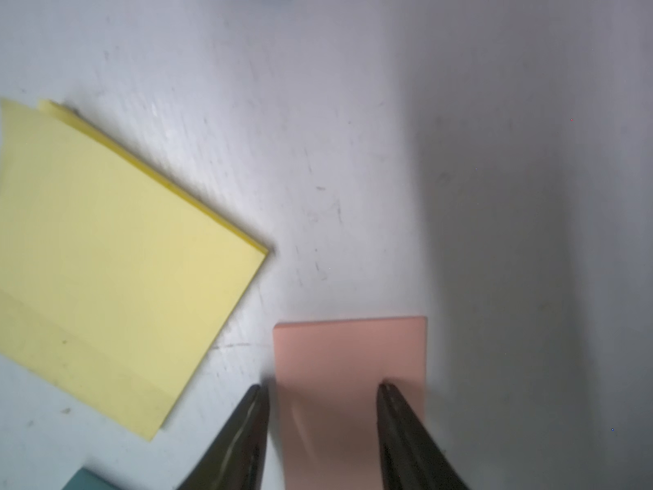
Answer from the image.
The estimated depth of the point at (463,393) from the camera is 10 cm.
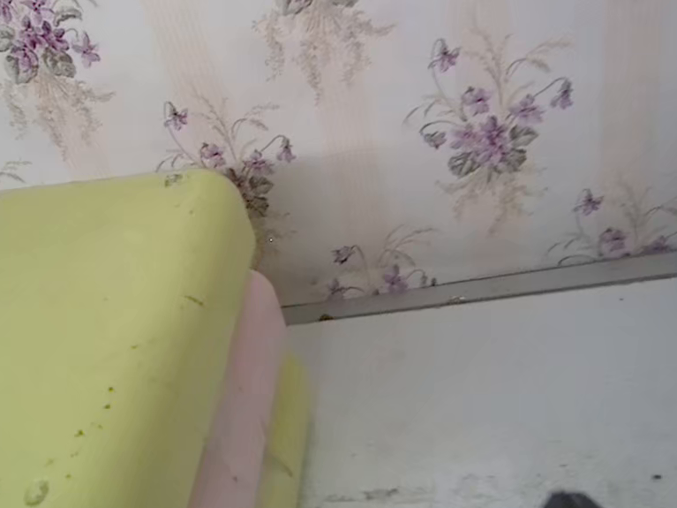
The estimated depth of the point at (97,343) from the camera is 26 cm.
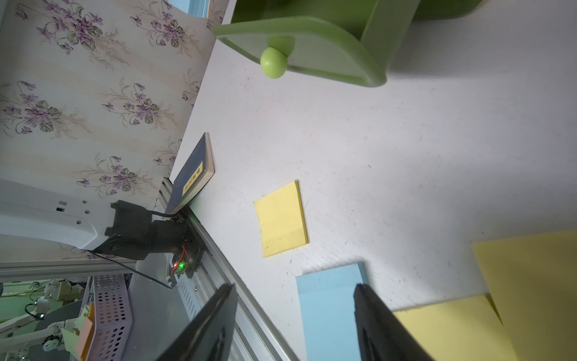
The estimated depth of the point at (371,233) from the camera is 19 cm.
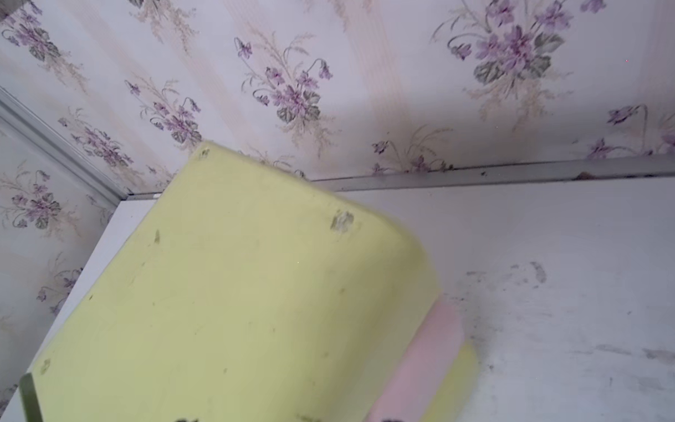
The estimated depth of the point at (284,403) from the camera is 15 cm.
